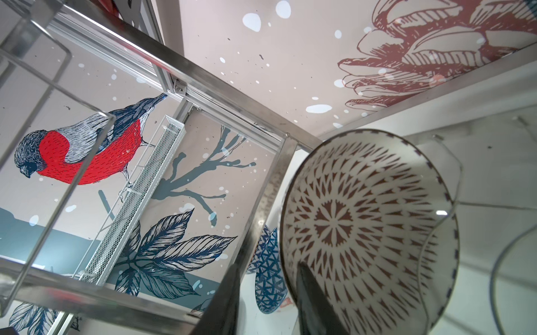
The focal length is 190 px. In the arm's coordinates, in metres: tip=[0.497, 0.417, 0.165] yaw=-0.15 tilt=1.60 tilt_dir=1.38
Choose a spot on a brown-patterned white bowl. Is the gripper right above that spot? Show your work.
Brown-patterned white bowl: pixel (369, 232)
Where the gripper would land: (370, 321)
Gap right in the picture ~ 0.028 m
Gap up in the picture ~ 0.045 m
Picture right, in the arm's axes = (cos(yaw), sin(yaw)) = (cos(-0.15), sin(-0.15)) = (0.989, -0.149)
Picture up, in the arm's axes = (-sin(yaw), cos(yaw)) = (0.149, 0.989)
Move = gap right * picture right + gap up * picture up = 0.028 * (0.989, -0.149) + 0.045 * (0.149, 0.989) = (0.034, 0.040) m
Target = tip + move = (0.497, 0.417) + (0.034, 0.040) = (0.531, 0.457) m
Distance to move = sqrt(0.034**2 + 0.040**2) = 0.052 m
Lined up (within 0.02 m)? 0.052 >= 0.02, so no
